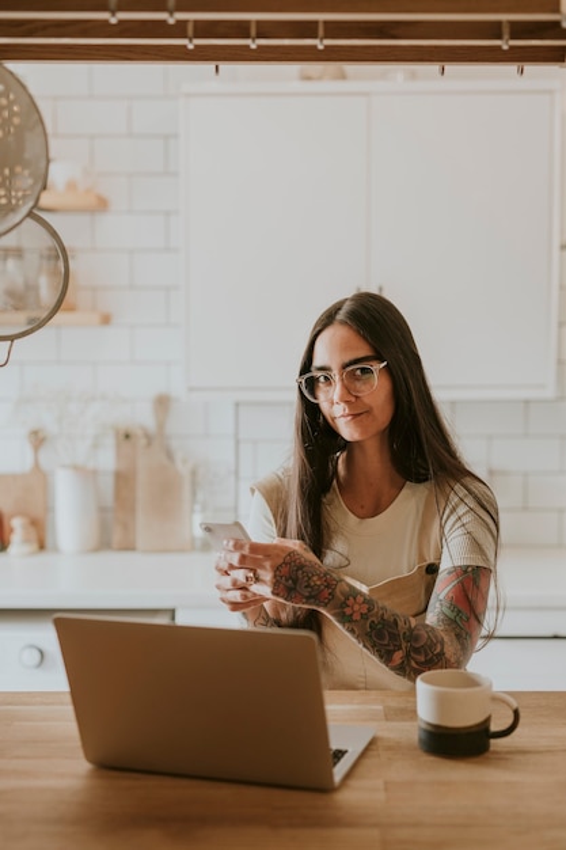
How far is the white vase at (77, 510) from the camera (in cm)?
374.2
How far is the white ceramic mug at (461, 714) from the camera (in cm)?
157.1
